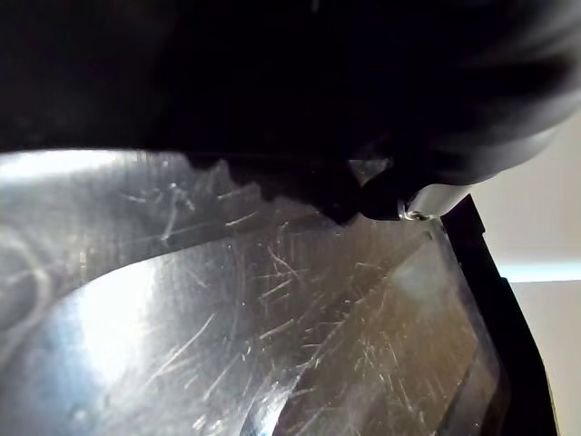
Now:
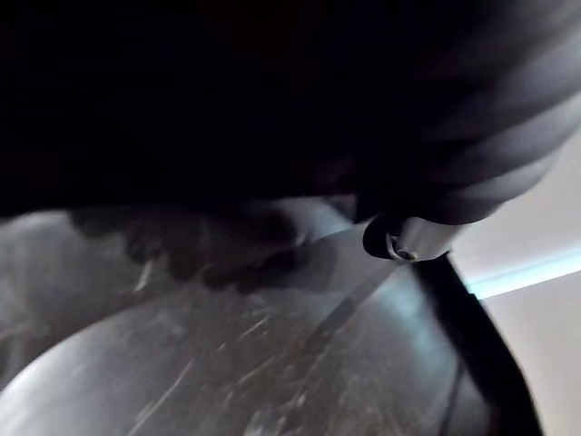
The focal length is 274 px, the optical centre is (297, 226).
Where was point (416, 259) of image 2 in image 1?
on the gripper
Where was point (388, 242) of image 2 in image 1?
on the gripper
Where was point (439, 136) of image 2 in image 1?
on the gripper
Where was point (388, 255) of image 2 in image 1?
on the gripper
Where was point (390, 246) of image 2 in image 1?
on the gripper
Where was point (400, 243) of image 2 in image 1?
on the gripper
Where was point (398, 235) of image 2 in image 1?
on the gripper
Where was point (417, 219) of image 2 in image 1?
on the gripper
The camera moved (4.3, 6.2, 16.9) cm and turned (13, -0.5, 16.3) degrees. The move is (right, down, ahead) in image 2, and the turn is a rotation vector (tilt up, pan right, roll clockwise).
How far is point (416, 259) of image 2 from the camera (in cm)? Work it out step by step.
Same point in image 1: it moves with the camera, so can't triangulate
Depth by eye ≈ 11.6 cm
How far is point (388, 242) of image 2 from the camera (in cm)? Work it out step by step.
Same point in image 1: it moves with the camera, so can't triangulate
Depth by eye ≈ 11.5 cm
